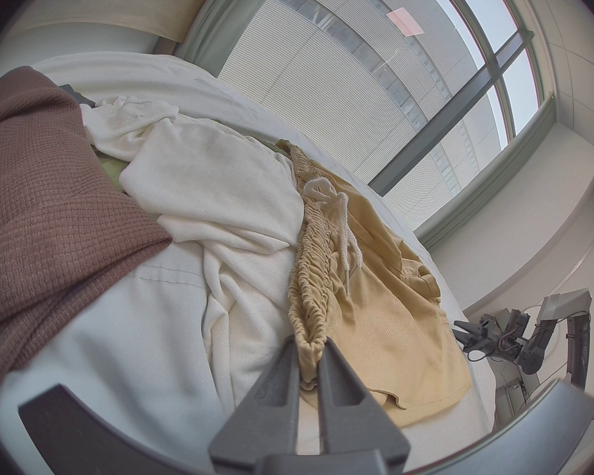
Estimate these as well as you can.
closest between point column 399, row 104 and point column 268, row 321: point column 268, row 321
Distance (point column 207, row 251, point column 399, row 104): 59.0 inches
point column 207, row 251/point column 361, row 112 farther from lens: point column 361, row 112
